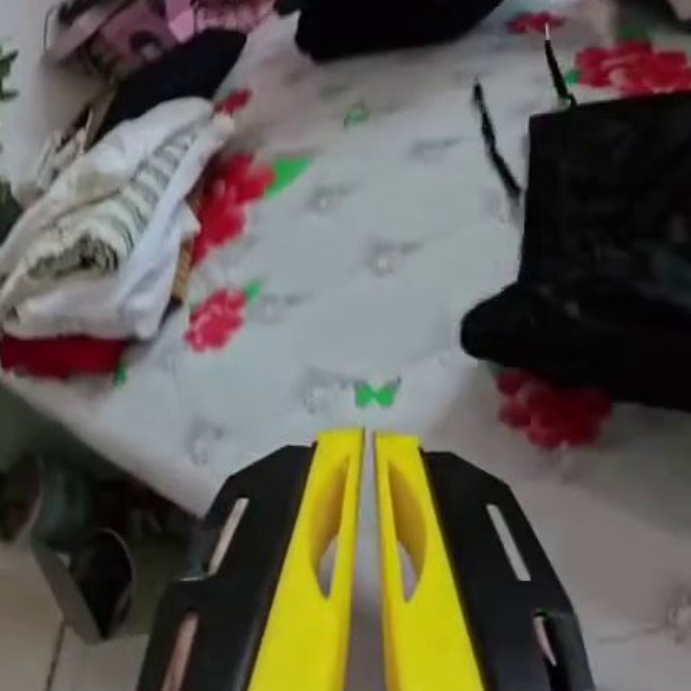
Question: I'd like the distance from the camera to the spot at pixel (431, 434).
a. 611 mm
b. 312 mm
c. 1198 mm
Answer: b.

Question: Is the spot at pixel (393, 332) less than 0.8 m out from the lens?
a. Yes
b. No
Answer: a.

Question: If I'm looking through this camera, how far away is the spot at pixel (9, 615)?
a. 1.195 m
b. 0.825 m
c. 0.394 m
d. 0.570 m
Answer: a.

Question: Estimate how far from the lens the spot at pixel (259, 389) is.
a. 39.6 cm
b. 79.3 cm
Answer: a.

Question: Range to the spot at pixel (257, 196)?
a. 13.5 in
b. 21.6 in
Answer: b.

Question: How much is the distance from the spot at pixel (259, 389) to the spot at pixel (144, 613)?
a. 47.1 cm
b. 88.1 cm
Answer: b.

